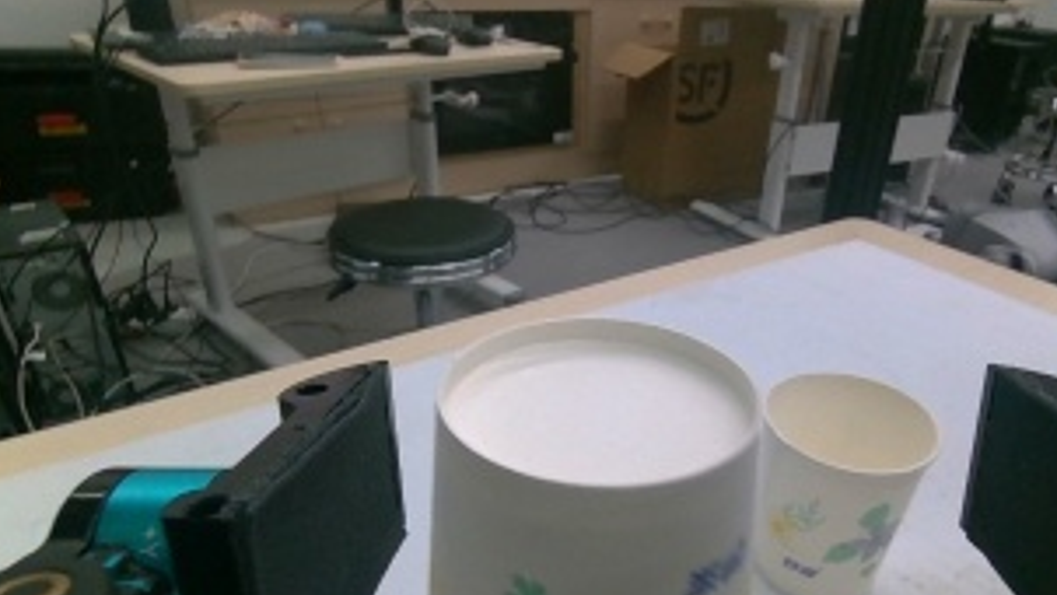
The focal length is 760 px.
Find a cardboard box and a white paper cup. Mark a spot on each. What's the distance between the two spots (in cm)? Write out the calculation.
Cardboard box: at (701, 82), depth ~ 242.8 cm
White paper cup: at (596, 421), depth ~ 11.6 cm
Offset across the image ~ 104.7 cm
Depth offset = 242.8 - 11.6 = 231.2 cm
Total distance = sqrt(offset across the image**2 + depth offset**2) = sqrt(104.7**2 + 231.2**2) = 253.8 cm
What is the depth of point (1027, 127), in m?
3.496
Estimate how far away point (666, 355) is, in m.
0.135
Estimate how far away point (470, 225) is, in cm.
129.5
